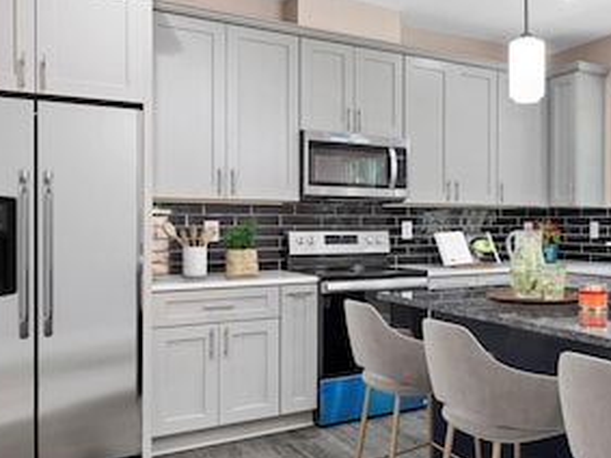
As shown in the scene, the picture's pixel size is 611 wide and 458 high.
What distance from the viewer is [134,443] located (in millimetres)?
3517

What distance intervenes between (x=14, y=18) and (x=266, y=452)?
95.7 inches

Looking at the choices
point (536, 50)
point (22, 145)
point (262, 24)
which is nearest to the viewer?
point (536, 50)

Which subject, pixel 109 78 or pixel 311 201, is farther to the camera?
pixel 311 201

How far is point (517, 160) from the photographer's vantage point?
4.95 meters

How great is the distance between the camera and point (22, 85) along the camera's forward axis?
10.9ft

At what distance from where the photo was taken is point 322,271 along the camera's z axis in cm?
422

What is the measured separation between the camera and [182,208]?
4.30 meters

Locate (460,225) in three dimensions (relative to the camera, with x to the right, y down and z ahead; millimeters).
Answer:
(1263, -26, 5130)

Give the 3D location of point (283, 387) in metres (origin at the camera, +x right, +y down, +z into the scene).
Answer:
(-0.09, 0.91, 3.89)

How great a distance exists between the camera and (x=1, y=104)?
10.7 feet

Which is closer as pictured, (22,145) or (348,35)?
(22,145)

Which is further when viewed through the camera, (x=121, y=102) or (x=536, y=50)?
(x=121, y=102)

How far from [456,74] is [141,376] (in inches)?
115

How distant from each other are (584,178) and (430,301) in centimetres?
288

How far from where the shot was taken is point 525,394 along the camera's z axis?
176 centimetres

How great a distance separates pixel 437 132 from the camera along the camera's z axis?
4666 millimetres

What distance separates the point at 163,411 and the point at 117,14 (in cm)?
202

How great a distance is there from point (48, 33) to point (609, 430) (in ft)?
9.95

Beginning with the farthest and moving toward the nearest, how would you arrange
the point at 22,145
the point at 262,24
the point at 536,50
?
the point at 262,24 → the point at 22,145 → the point at 536,50

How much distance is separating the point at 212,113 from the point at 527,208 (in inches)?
109

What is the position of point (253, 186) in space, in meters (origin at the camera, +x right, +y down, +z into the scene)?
(-0.29, -0.26, 4.17)

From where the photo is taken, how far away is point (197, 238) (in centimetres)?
423
